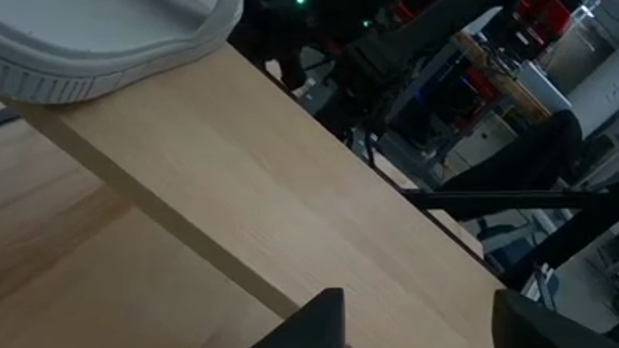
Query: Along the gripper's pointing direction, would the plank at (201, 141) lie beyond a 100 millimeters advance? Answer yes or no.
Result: yes
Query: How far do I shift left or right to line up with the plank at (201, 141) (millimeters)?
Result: 101 millimeters to the left to line up with the plank at (201, 141).
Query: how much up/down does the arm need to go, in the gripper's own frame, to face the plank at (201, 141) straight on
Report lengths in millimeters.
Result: That's 10 millimeters up, gripper frame.
